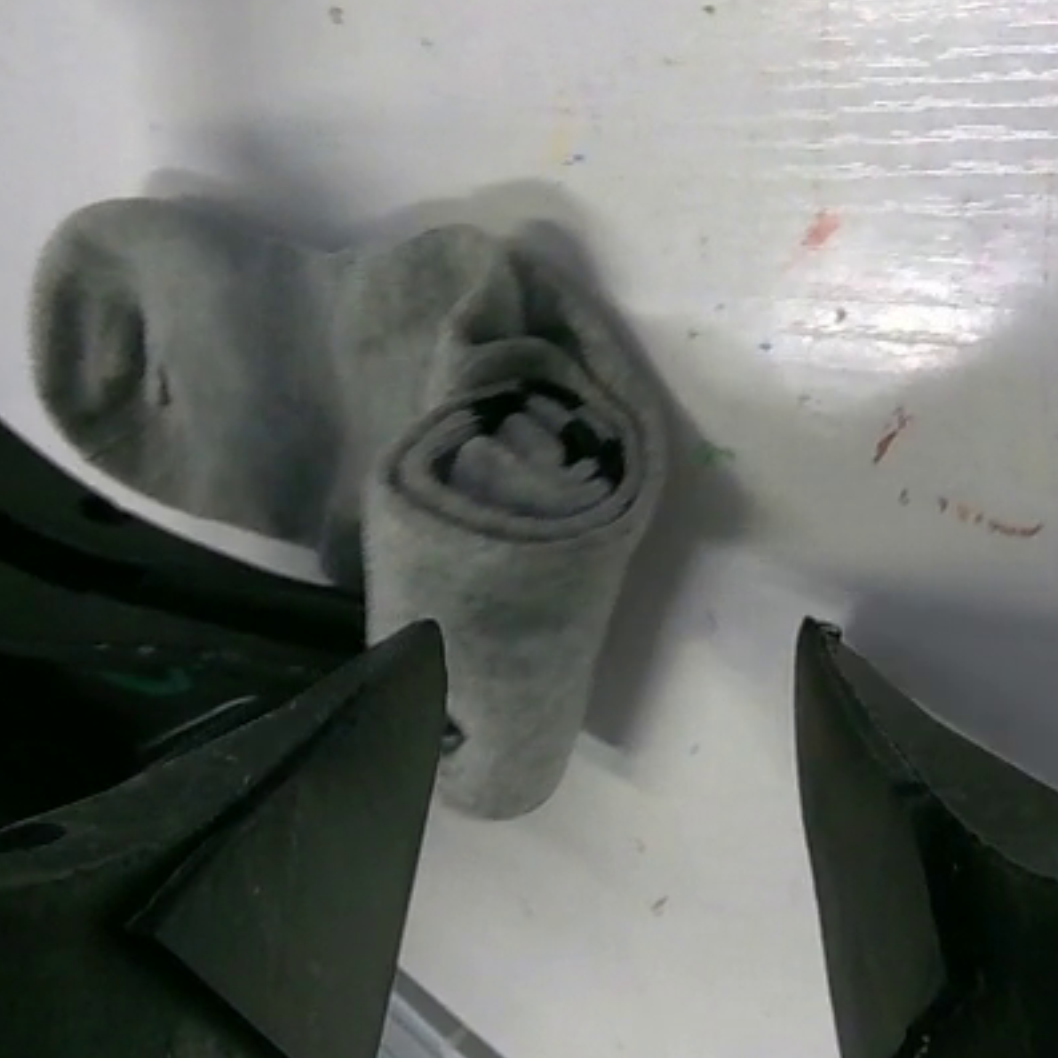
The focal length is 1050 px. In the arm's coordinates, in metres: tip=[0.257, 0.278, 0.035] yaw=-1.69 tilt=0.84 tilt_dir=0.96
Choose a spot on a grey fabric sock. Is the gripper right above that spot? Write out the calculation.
Grey fabric sock: at (486, 494)
Spot straight below the gripper: (731, 584)
Error right in the picture ≈ -0.024 m
Error up in the picture ≈ 0.017 m
Picture right, in the arm's axes = (cos(yaw), sin(yaw)) = (cos(-1.69), sin(-1.69)) = (-0.119, -0.993)
Picture up, in the arm's axes = (-sin(yaw), cos(yaw)) = (0.993, -0.119)
Move = error right × picture right + error up × picture up = -0.024 × (-0.119, -0.993) + 0.017 × (0.993, -0.119) = (0.020, 0.022) m
Target = tip + move = (0.257, 0.278) + (0.020, 0.022) = (0.277, 0.300) m
Distance to move = √(0.020² + 0.022²) = 0.030 m
Lined up (within 0.02 m)? 0.030 ≥ 0.02, so no
